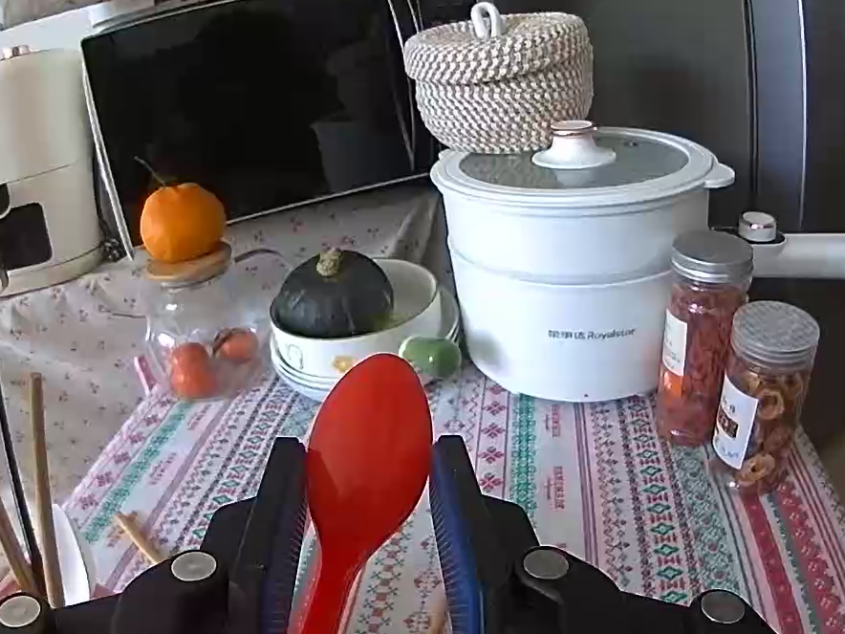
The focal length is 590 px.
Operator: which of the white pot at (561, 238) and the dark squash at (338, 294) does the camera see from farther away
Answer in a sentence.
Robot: Of the white pot at (561, 238) and the dark squash at (338, 294), the one sitting further away is the dark squash.
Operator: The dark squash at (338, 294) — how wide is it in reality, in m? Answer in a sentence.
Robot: The span of the dark squash at (338, 294) from edge to edge is 0.099 metres.
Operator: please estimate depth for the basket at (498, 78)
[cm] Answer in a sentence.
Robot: The basket at (498, 78) sits 43.0 centimetres from the camera.
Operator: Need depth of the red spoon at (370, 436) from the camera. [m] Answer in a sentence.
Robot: The estimated depth of the red spoon at (370, 436) from the camera is 0.120 metres.
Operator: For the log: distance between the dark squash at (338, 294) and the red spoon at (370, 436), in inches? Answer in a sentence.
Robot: Between the dark squash at (338, 294) and the red spoon at (370, 436), the distance is 14.5 inches.
